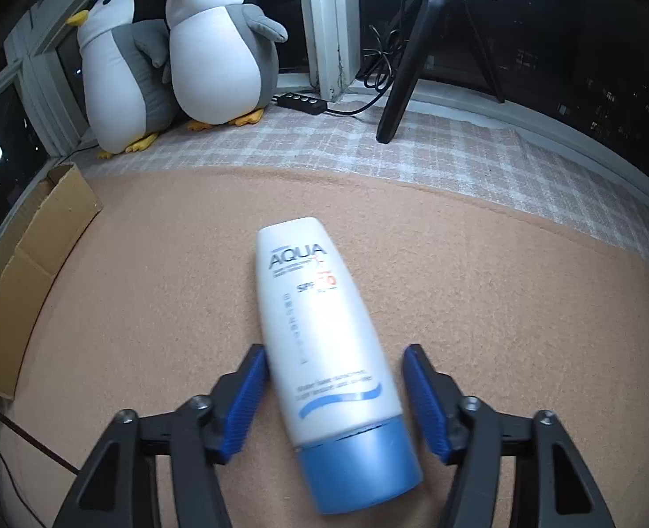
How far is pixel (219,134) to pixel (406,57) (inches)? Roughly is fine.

In the real scene, pixel (219,134) and pixel (406,57) are separated by 8 inches, point to point.

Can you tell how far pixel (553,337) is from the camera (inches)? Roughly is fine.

The camera is separated from pixel (553,337) by 4 inches.

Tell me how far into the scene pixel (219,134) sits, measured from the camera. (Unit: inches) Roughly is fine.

The estimated depth of pixel (219,134) from the camera is 11 inches.

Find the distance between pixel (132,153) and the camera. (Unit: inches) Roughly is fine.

Along the camera's viewing axis, pixel (132,153) is 12 inches out.

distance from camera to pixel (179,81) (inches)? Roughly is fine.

The estimated depth of pixel (179,81) from the camera is 9 inches.

